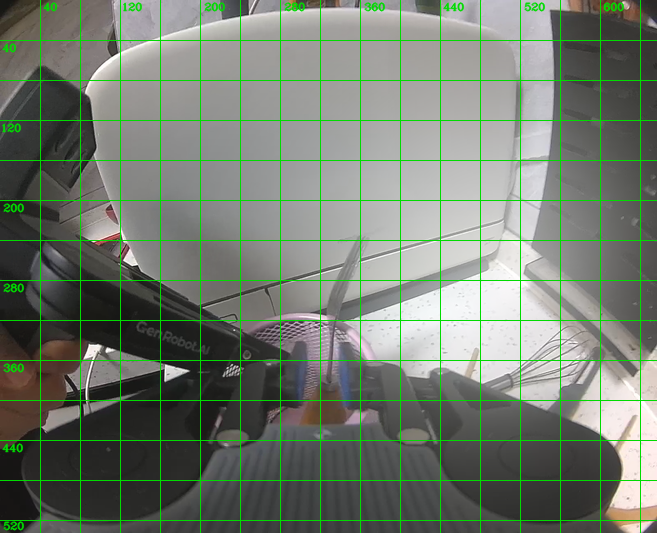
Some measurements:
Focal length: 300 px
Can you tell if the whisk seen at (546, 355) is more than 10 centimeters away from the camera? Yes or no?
yes
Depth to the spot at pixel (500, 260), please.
Somewhere near 34.3 centimeters.
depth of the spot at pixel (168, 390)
Somewhere near 7.3 centimeters.
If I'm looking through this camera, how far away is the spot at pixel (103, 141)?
I'd say 14.3 centimeters.
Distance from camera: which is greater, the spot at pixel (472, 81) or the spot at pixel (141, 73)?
Looks like the spot at pixel (472, 81).
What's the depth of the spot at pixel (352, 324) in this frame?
30.2 centimeters, roughly.
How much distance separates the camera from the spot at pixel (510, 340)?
That's 25.5 centimeters.
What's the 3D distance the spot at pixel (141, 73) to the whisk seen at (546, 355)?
About 39.2 centimeters apart.
